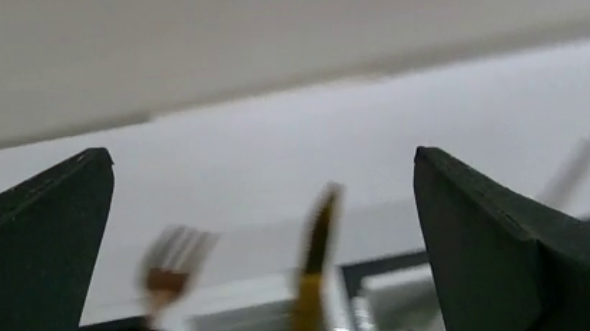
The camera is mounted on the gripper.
<question>In image terms, is the copper fork located at column 171, row 265 left of the end effector? True or false?</question>
<answer>true</answer>
<question>For the next grasp on the gold knife located at column 312, row 304, shift left or shift right?</question>
<answer>right</answer>
<question>Determine the axial distance between the fingertips and the copper fork located at column 171, row 265.</question>
<answer>3.2 cm</answer>
